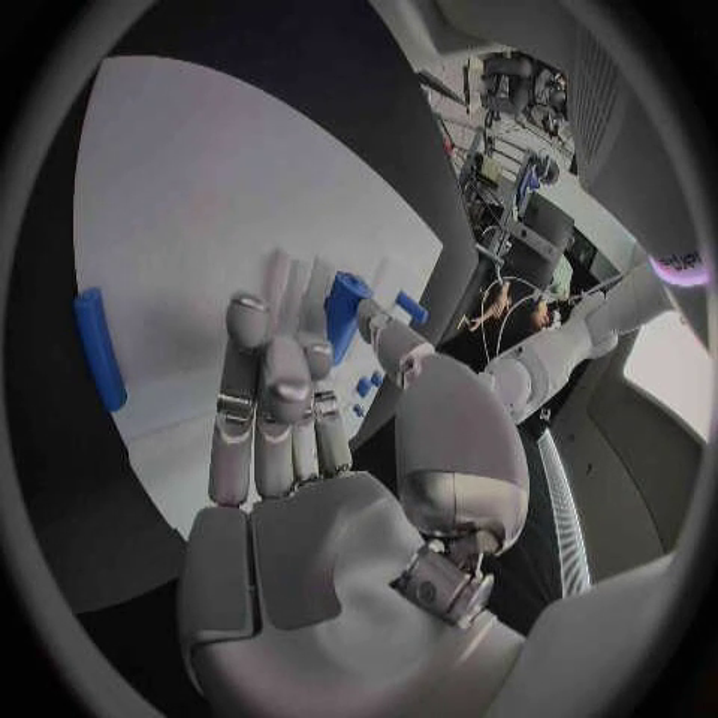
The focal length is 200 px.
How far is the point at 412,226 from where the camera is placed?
0.21 meters

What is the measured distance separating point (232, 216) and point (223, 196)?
1.0cm

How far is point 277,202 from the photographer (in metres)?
0.10

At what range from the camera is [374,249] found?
7.16 inches

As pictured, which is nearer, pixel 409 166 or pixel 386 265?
pixel 409 166

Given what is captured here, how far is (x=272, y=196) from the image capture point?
0.312 ft

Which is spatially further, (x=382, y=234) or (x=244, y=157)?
(x=382, y=234)

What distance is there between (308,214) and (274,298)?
0.05 m

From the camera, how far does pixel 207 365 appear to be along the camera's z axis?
0.11 meters

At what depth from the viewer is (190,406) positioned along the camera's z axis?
115mm

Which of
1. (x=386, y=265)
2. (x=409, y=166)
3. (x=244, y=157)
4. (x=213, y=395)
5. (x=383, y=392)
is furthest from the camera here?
(x=383, y=392)

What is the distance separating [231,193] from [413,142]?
16.5 cm

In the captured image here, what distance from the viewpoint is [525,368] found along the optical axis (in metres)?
0.31

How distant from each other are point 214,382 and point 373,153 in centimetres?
18.3

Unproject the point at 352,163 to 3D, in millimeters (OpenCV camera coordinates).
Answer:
(-2, -111, 118)

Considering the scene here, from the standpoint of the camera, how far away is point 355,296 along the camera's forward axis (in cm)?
14.4

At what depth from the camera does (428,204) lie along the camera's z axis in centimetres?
21.2

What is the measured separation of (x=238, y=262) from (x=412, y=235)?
0.634ft

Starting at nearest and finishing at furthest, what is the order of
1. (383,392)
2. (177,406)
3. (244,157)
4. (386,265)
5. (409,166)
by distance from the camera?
(244,157)
(177,406)
(409,166)
(386,265)
(383,392)

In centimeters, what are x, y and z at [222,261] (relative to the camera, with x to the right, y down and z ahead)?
(-7.4, -4.3, 9.2)

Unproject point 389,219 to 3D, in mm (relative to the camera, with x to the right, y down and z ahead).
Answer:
(33, -108, 176)

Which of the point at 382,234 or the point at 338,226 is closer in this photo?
the point at 338,226

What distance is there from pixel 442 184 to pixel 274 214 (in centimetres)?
22.2
